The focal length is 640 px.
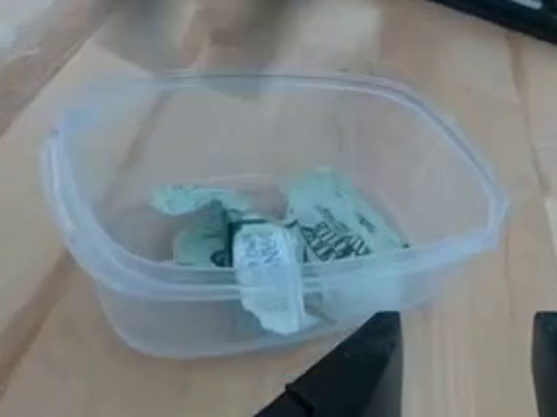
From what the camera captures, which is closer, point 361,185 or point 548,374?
point 548,374

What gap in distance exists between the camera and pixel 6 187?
0.790 ft

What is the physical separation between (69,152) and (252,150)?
10.1cm

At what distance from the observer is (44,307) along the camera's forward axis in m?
0.207

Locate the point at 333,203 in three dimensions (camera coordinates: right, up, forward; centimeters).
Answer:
(2.3, 0.2, 26.3)

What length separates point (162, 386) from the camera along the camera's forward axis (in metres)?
0.194

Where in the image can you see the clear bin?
(270,225)

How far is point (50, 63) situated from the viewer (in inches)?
11.80

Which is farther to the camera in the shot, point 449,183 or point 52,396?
point 449,183

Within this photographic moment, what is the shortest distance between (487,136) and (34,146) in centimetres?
21.9

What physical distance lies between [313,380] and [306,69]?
28.5cm

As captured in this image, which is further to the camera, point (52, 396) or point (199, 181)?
point (199, 181)

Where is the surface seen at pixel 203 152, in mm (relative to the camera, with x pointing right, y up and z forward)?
(-29, 23, 275)

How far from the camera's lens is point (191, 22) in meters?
0.355

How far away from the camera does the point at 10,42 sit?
305 mm

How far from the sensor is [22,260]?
218 mm

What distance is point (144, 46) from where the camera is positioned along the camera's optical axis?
328 mm

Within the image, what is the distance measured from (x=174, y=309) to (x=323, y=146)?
12.8 cm
